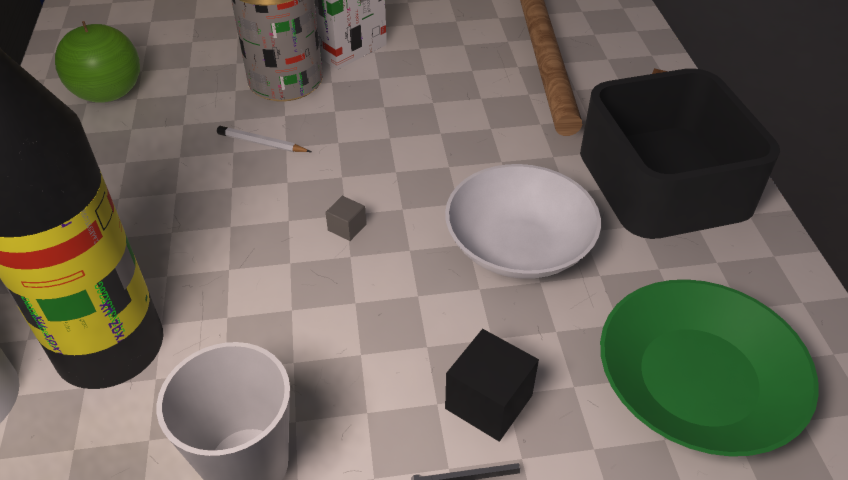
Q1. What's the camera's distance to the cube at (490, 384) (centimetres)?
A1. Roughly 48.7 cm from the viewpoint.

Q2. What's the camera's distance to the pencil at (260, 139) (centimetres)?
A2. Roughly 70.8 cm from the viewpoint.

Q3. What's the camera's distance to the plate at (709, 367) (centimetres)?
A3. Roughly 54.2 cm from the viewpoint.

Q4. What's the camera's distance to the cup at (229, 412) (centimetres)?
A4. Roughly 49.5 cm from the viewpoint.

